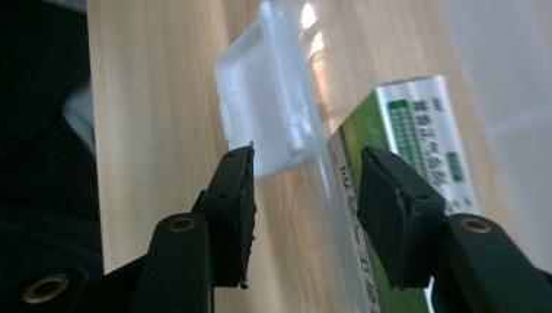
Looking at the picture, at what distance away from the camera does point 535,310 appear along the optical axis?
0.047 m

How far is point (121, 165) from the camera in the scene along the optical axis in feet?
0.689

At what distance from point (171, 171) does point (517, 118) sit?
24.4 cm

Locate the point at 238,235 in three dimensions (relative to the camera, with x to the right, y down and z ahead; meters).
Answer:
(-0.009, 0.019, 0.075)

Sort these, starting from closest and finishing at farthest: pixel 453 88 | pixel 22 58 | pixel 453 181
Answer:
pixel 453 181, pixel 453 88, pixel 22 58

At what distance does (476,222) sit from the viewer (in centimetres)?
6.7

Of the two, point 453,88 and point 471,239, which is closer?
point 471,239

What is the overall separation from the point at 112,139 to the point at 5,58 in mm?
157

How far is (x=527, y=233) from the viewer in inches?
8.13

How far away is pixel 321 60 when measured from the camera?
0.225 meters

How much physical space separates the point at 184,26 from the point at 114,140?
95mm

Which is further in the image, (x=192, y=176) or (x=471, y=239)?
(x=192, y=176)

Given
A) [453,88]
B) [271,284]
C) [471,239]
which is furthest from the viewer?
[453,88]

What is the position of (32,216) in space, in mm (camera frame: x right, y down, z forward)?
(-192, 47, 250)

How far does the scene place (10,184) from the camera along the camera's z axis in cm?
25.7

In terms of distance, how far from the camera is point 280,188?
0.210 m

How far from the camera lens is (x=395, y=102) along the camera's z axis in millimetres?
119

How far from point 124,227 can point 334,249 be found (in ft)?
0.444

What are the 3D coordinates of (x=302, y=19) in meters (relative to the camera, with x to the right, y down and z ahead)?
(0.019, -0.101, 0.230)

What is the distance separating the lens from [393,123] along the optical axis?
0.119 meters

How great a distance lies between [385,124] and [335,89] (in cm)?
10.8

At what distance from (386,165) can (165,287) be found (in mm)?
64

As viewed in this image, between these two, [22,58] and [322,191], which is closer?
[322,191]
